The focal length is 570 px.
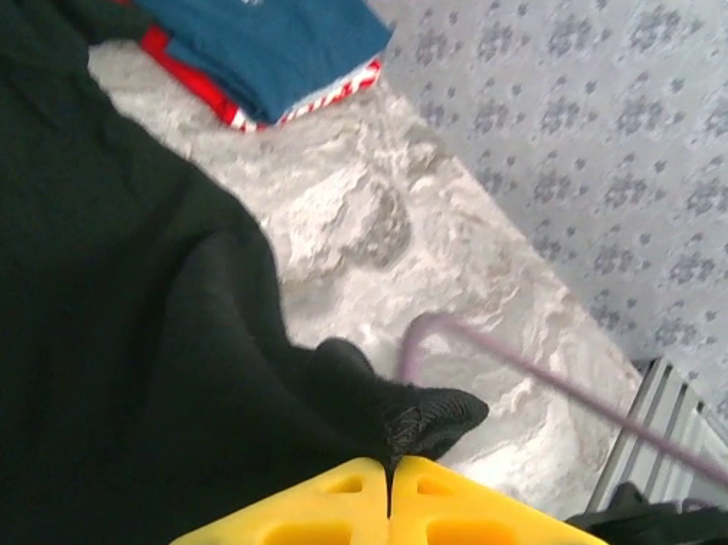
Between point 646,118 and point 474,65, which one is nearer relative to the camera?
point 646,118

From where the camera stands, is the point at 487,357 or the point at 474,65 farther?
the point at 474,65

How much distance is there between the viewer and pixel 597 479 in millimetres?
521

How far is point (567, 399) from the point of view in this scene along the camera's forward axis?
55.6 cm

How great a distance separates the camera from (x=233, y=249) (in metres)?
0.407

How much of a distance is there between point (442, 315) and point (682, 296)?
32.5 cm

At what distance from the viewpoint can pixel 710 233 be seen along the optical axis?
60.1 centimetres

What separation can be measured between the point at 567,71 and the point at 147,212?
47.6 cm

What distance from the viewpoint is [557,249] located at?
2.349 ft

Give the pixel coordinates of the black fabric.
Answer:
(419, 419)

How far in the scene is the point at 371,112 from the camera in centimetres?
62.6

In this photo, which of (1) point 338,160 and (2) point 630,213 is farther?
(2) point 630,213

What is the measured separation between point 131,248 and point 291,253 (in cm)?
13.0

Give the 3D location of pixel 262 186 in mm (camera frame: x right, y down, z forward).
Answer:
(-87, -74, 490)

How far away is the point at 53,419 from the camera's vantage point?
0.310m

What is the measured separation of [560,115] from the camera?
0.647 meters

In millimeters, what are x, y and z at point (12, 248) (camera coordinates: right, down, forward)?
(-210, -15, 341)

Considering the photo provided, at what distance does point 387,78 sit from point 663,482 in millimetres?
542
